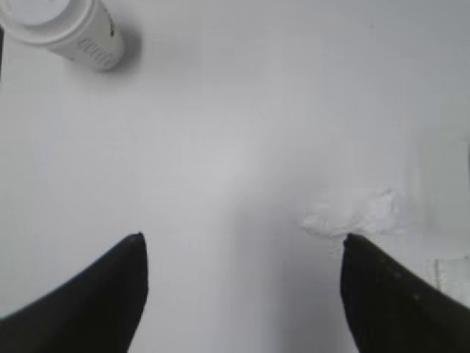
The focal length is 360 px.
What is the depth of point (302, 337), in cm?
36.6
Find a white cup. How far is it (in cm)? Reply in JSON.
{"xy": [73, 29], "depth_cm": 29.3}
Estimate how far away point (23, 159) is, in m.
0.402
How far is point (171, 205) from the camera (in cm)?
38.6
